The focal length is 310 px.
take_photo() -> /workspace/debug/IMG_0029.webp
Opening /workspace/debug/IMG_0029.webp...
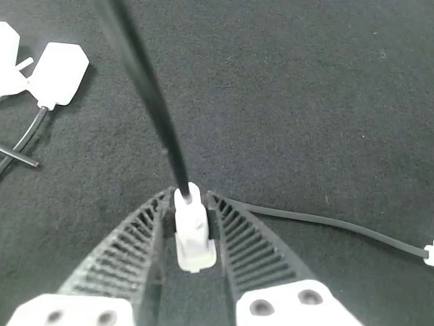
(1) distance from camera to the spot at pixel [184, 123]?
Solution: About 23.9 centimeters.
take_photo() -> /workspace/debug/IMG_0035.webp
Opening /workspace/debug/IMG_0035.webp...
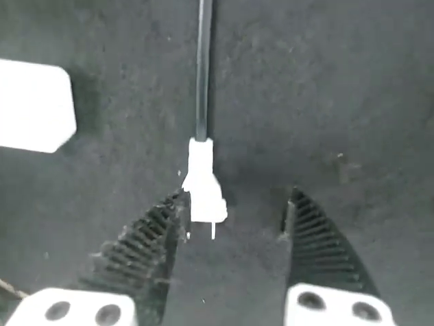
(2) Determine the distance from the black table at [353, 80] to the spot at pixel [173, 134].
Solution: Estimated: 7.9 centimeters.
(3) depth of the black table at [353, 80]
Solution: That's 12.5 centimeters.
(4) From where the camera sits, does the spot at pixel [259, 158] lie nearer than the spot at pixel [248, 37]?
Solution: no
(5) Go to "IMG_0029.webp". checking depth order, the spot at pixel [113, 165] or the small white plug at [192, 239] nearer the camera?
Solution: Should be the small white plug at [192, 239].
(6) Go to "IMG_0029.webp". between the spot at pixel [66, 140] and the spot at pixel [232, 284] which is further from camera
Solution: The spot at pixel [66, 140] is the farther one.
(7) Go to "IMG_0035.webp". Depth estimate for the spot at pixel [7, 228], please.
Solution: Approximately 17.7 centimeters.
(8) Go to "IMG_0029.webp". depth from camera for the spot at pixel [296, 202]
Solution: Roughly 21.2 centimeters.
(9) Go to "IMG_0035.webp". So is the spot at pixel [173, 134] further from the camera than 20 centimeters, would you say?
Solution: no
